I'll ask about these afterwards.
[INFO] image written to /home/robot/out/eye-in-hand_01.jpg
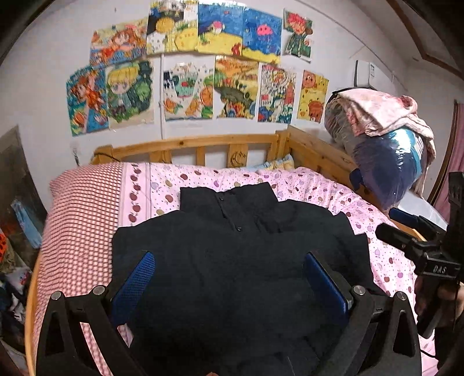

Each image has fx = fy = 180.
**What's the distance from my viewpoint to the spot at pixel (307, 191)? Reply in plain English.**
The spot at pixel (307, 191) sits about 0.530 meters away.

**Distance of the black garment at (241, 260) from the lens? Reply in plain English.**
The depth is 0.269 meters.

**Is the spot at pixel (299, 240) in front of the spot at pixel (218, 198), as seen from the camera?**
Yes

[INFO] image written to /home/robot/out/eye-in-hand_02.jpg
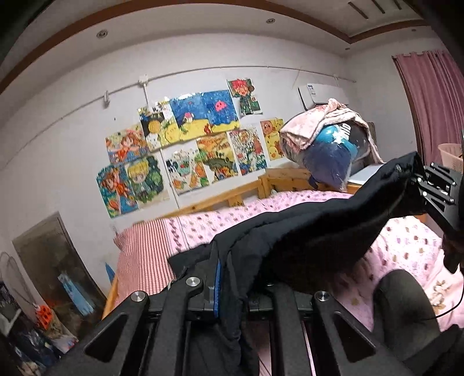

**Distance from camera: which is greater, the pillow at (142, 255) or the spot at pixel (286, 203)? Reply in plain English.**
The farther one is the spot at pixel (286, 203).

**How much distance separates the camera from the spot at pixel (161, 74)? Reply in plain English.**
That's 1.057 meters.

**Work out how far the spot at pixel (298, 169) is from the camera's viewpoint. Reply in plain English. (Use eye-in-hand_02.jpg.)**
About 1.088 meters from the camera.

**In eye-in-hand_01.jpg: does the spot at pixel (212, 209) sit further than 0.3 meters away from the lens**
Yes

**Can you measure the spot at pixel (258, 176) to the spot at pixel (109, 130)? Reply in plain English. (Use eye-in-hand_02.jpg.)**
I get 1.220 meters.

